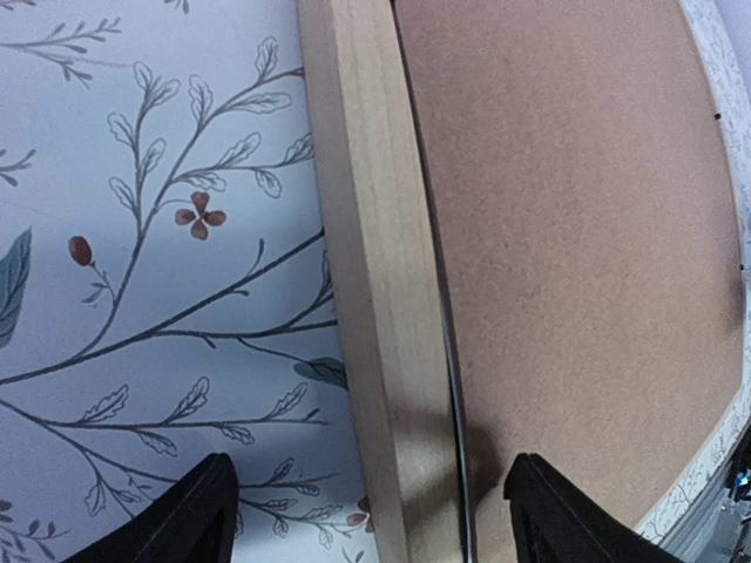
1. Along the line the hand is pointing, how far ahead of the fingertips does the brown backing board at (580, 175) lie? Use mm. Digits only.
74
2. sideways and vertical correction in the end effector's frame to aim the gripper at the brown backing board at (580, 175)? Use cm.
right by 7.7 / up by 6.4
